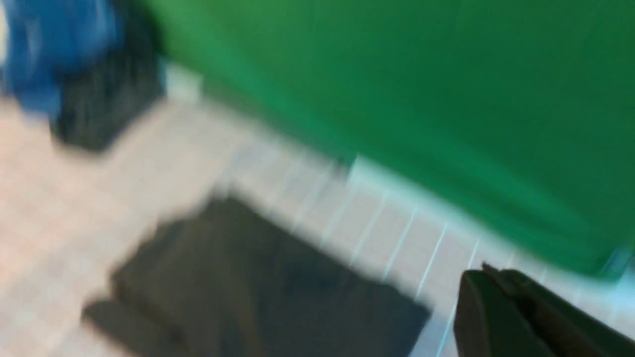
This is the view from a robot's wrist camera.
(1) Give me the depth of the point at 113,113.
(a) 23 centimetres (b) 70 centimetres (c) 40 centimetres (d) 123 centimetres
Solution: b
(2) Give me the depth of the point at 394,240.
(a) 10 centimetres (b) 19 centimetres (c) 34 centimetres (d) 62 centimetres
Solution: d
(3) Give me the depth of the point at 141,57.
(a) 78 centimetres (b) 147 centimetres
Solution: a
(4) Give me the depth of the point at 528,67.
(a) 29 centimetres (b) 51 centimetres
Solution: b
